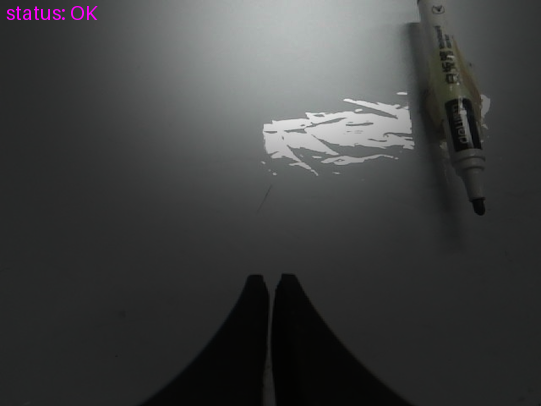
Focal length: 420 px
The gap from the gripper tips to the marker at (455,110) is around 6 inches.
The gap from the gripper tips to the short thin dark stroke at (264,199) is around 4 inches.
